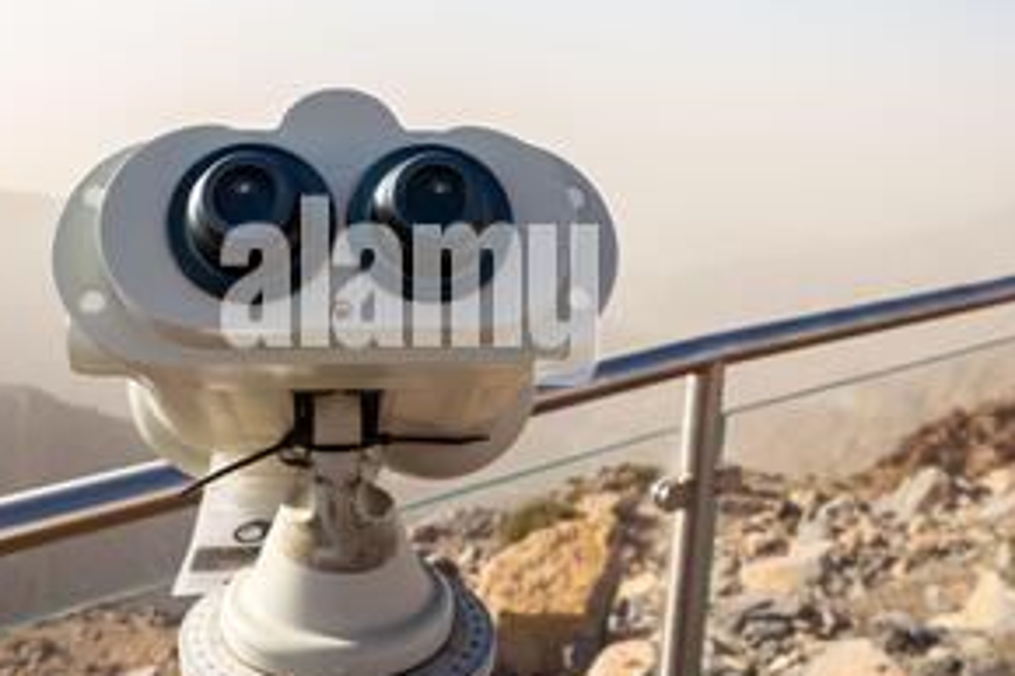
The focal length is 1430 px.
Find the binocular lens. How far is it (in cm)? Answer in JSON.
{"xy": [236, 208], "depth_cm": 104.8}
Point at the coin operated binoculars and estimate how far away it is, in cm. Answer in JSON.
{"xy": [320, 401], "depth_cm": 117.5}
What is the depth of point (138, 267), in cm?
104.3
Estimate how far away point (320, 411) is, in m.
1.18
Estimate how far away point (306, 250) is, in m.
1.05
